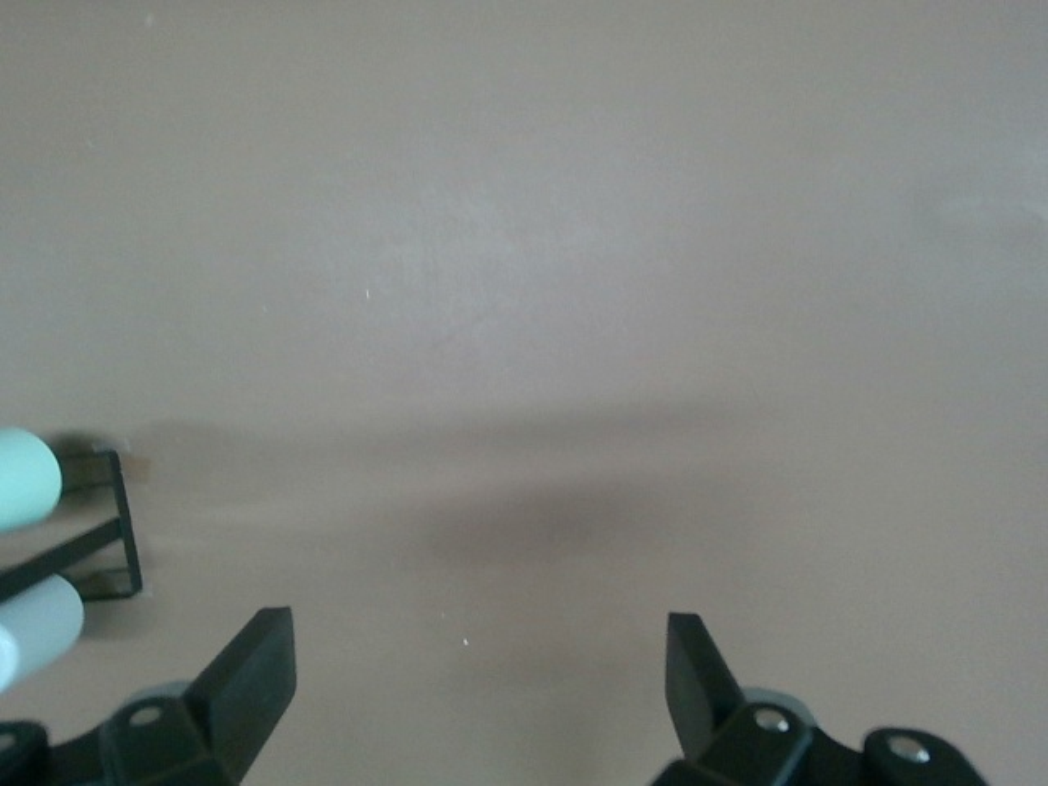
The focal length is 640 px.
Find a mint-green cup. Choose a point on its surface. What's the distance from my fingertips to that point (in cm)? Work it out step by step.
Where the fingertips would meet: at (486, 626), depth: about 16.4 cm
Mint-green cup: at (25, 475), depth: about 45.3 cm
Ahead = object depth - fingertip depth = 45.3 - 16.4 = 28.9 cm
Right of the fingertips: about -35.2 cm
Down from the fingertips: about -0.2 cm
Total distance = sqrt(ahead^2 + right^2 + down^2) = sqrt(28.9^2 + (-35.2)^2 + (-0.2)^2) = 45.5 cm
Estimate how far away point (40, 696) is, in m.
0.571
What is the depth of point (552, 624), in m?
0.586
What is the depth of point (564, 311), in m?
0.552
